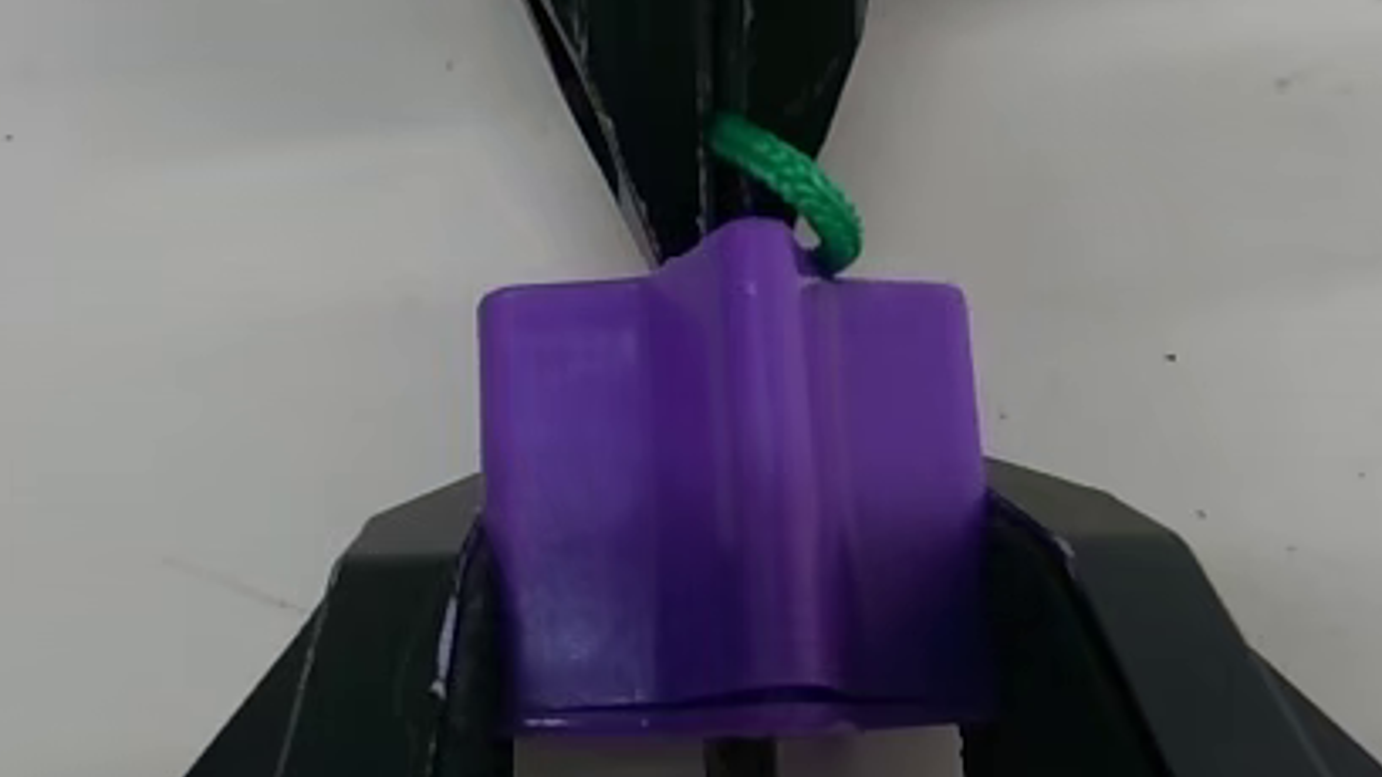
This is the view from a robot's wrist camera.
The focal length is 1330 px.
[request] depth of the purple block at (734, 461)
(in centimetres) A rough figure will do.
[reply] The camera is 8 centimetres from the purple block at (734, 461).
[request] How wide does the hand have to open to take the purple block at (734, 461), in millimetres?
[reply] Maybe 31 millimetres.
